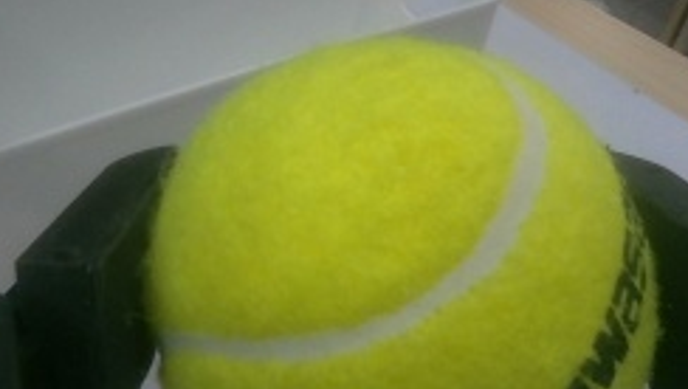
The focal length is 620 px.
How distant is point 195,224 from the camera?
6.4cm

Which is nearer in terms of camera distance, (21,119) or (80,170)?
(80,170)

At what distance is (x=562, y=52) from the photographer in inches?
15.06

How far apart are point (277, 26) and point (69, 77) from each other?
99 millimetres

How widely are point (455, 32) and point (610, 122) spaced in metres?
0.147

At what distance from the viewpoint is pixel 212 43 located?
27.5 centimetres

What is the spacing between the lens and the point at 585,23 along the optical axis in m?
0.453

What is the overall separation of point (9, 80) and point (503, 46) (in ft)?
0.910

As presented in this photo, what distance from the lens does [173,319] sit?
0.068 meters

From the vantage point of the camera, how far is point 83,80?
0.248 meters

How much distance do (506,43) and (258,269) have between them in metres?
0.358

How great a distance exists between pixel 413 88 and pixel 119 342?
0.042 metres

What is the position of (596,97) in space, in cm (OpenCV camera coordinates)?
(14.5, -5.6, 35.3)

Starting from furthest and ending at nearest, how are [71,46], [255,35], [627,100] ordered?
[627,100]
[255,35]
[71,46]

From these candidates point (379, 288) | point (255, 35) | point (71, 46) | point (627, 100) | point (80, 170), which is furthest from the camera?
point (627, 100)

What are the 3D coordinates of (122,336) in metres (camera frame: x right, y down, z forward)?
(-0.024, 0.016, 0.068)

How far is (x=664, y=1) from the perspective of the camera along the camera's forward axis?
186.9 centimetres

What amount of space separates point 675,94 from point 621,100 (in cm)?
7.2

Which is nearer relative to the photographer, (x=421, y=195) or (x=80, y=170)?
(x=421, y=195)

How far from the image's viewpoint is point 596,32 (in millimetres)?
446

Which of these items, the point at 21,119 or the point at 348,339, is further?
the point at 21,119

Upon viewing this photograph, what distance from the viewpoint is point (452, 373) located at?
2.05 inches

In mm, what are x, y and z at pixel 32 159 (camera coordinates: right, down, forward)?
(-84, -10, 163)
